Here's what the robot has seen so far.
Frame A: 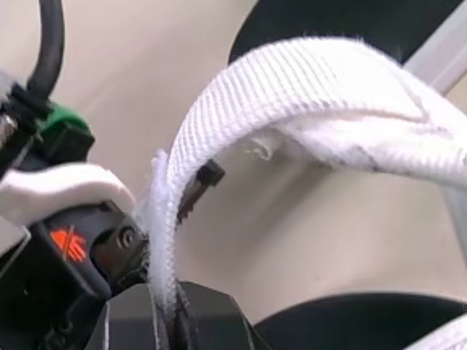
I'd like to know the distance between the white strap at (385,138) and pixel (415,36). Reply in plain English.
Estimated: 145 mm.

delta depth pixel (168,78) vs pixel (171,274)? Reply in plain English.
About 232 mm further away.

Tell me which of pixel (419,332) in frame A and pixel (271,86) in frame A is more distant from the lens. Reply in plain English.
I think pixel (419,332) in frame A.

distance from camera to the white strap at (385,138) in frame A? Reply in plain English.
I'd say 79 mm.

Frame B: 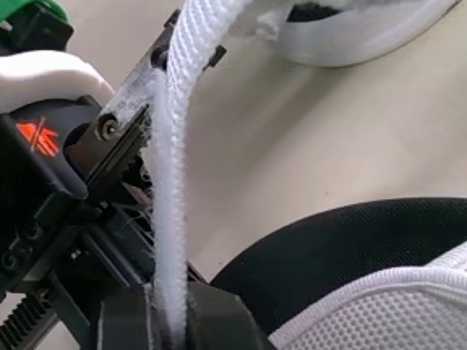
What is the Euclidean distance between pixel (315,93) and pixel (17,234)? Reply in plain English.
Estimated: 114 mm.

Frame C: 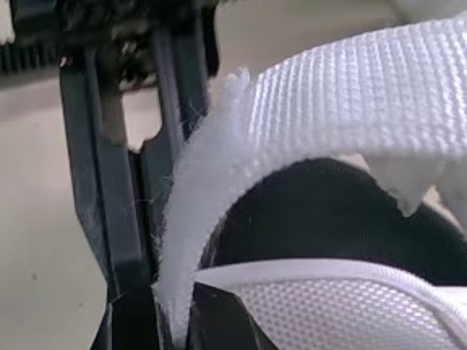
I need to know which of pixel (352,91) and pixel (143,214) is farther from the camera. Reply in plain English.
Pixel (143,214) sits farther back.

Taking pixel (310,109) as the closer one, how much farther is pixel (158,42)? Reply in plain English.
53 mm, approximately.

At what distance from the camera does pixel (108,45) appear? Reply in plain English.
Pixel (108,45) sits about 130 mm away.

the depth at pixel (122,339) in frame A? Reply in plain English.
73 mm, roughly.

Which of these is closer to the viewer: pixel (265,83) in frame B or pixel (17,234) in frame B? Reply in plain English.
Pixel (17,234) in frame B is in front.

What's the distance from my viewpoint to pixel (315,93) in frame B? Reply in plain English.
Depth: 218 mm.

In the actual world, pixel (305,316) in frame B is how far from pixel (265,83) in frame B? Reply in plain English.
My estimate is 107 mm.

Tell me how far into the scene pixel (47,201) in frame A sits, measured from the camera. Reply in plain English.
That's 180 mm.

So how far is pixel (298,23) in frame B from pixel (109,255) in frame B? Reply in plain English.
98 mm

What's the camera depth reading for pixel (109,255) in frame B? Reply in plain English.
153 mm.

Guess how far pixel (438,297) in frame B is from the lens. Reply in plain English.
About 131 mm from the camera.

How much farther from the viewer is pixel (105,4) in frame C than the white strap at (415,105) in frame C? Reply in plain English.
It's 44 mm farther away.

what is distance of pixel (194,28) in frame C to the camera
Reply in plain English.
It's about 132 mm away.

